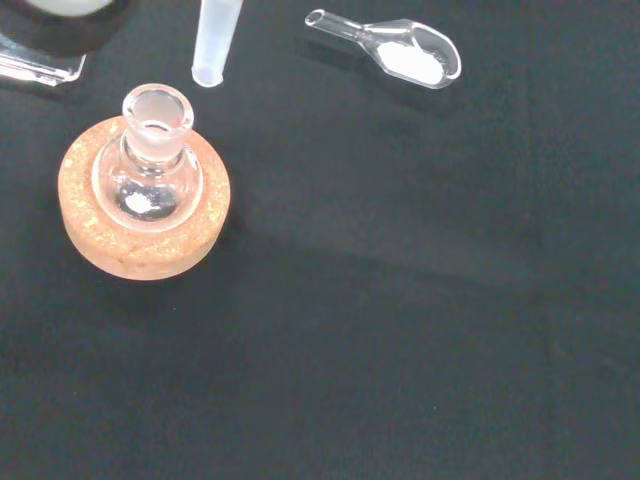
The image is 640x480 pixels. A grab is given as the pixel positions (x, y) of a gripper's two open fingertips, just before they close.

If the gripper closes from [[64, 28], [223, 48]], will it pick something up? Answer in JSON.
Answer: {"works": false, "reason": "misses"}

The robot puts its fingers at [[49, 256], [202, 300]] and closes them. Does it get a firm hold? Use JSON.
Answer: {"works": false, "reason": "slips"}

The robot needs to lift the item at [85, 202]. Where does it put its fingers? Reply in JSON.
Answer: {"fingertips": [[66, 118], [231, 183]]}

